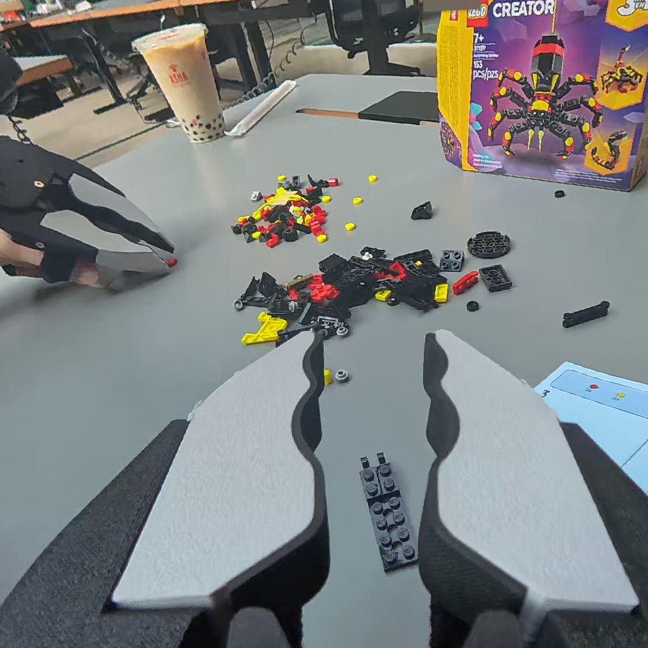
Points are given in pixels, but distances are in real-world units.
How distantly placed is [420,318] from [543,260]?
0.338ft

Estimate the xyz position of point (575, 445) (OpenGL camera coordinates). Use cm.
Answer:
(4.8, -2.3, -8.1)

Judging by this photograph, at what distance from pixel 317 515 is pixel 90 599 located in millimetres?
32

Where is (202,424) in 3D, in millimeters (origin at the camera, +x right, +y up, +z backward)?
(-23, -20, -93)

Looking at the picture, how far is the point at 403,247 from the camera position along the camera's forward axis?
0.381 metres

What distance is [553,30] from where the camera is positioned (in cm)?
35.0

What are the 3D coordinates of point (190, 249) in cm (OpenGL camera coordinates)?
(-12.0, 6.6, -46.5)

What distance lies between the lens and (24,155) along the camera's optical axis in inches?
16.09

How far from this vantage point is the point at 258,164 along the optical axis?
0.608 metres

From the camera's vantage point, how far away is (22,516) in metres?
0.258

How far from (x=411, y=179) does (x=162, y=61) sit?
0.385m

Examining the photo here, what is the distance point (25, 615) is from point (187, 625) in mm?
21

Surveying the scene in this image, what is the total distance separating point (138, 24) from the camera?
361.1 cm

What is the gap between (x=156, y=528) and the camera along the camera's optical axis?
71 mm

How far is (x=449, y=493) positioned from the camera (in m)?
0.073

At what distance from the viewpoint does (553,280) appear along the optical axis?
0.993ft
